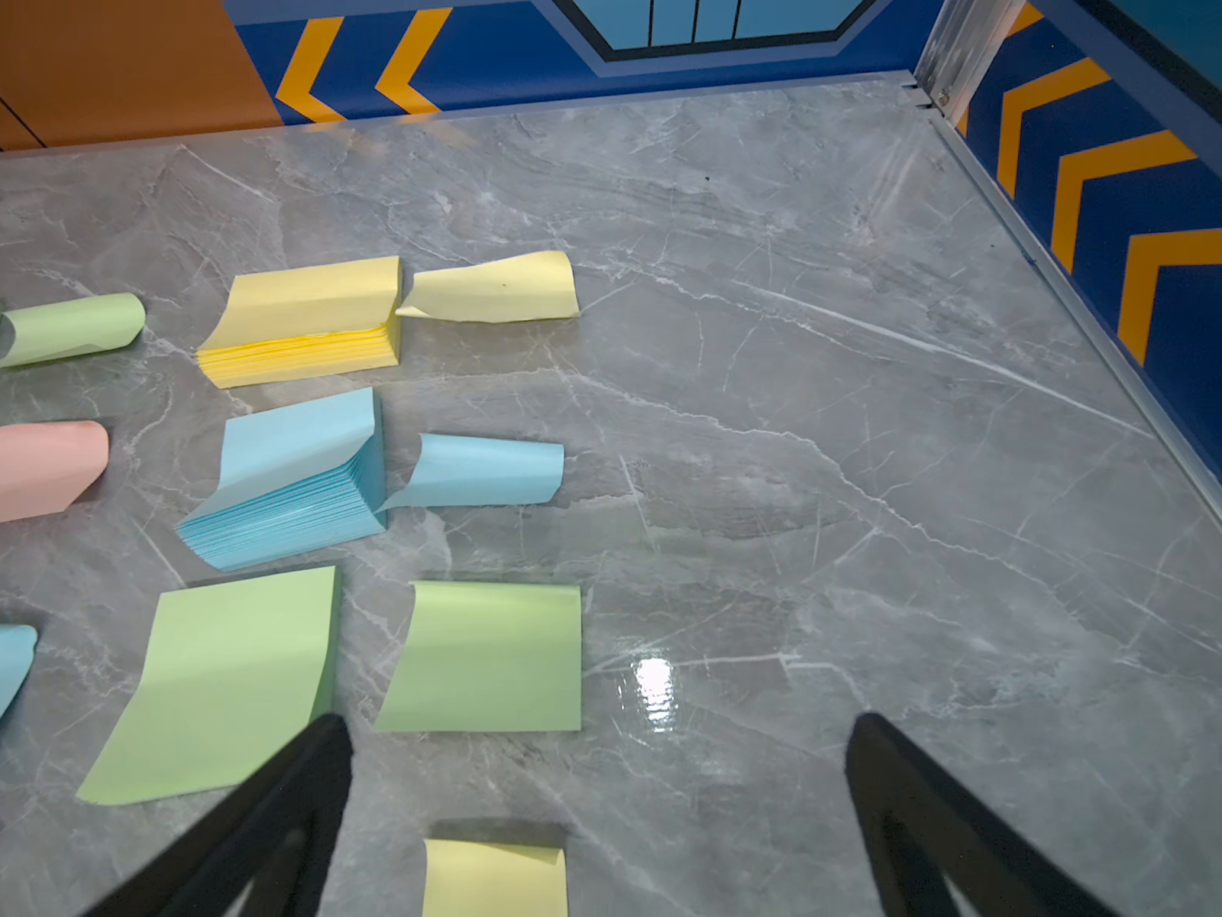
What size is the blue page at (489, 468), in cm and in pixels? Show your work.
True span ≈ 7.7 cm
Edge pixels: (413, 471), (563, 466)
Apparent span = √((563 - 413)² + (471 - 466)²) = 150 px
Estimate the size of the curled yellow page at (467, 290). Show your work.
True span ≈ 10.3 cm
Edge pixels: (407, 295), (573, 283)
Apparent span = √((573 - 407)² + (295 - 283)²) = 166 px
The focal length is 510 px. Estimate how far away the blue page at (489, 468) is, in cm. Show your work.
Distance from the camera = focal length · true span / apparent span = 510 · 7.7 / 150 = 26.2 cm
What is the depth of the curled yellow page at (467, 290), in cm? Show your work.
Distance from the camera = focal length · true span / apparent span = 510 · 10.3 / 166 = 31.6 cm
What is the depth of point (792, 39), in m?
0.445
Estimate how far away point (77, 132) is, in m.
0.435
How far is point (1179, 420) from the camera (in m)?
0.326
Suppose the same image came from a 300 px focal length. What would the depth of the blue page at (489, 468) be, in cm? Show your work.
Distance from the camera = focal length · true span / apparent span = 300 · 7.7 / 150 = 15.4 cm
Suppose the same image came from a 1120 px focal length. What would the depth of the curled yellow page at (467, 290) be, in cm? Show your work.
Distance from the camera = focal length · true span / apparent span = 1120 · 10.3 / 166 = 69.5 cm
